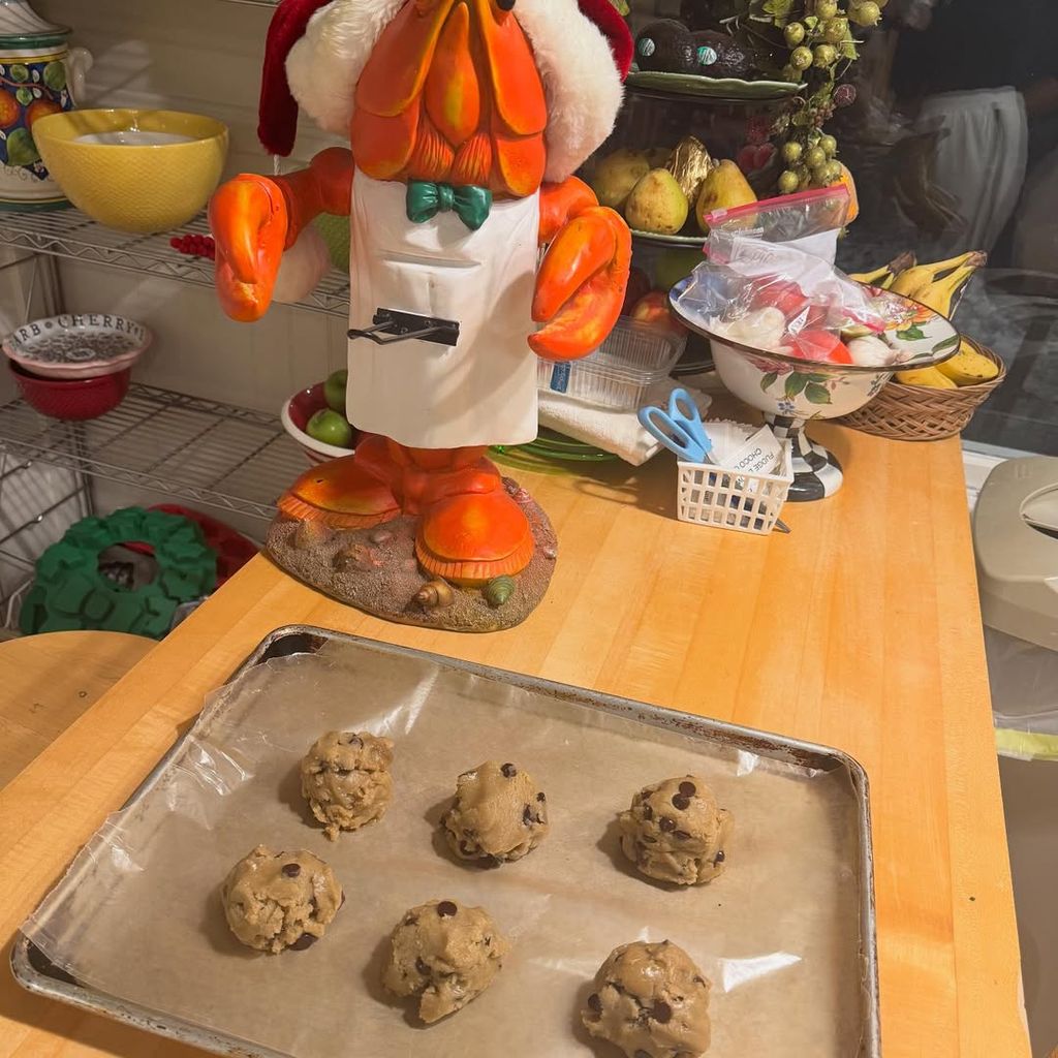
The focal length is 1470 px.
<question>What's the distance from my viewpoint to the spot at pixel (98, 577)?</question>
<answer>It's about 2.04 metres away.</answer>
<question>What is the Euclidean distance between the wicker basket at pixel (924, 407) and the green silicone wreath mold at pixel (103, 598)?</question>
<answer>About 1.11 metres, straight-line.</answer>
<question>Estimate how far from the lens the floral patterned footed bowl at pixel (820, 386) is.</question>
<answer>I'd estimate 1.60 metres.</answer>
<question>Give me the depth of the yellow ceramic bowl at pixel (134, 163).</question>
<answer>Depth: 1.64 metres.</answer>
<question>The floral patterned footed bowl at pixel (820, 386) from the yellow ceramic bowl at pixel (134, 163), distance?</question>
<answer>The distance is about 0.80 metres.</answer>
